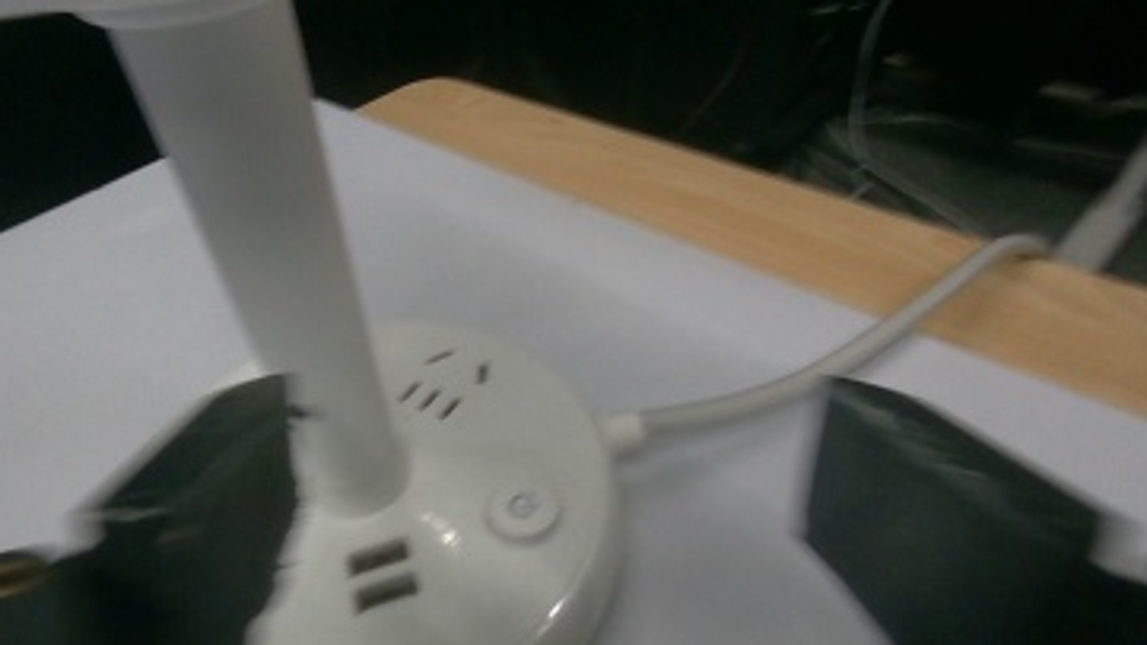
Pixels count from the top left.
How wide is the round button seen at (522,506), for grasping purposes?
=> 1.5 cm
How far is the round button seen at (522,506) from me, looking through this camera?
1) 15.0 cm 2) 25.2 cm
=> 1) 15.0 cm
